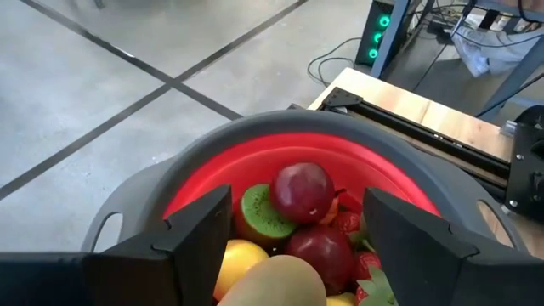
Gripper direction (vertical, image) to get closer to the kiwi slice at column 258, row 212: down.
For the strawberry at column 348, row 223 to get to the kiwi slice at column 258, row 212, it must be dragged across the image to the left.
